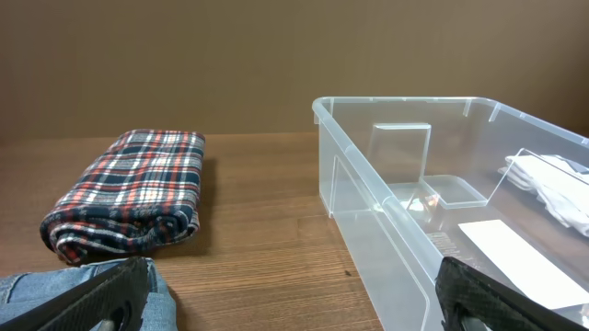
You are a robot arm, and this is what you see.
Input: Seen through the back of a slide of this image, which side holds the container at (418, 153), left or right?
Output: left
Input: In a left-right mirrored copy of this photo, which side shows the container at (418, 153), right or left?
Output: left
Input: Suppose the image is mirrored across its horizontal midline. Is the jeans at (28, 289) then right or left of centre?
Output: left
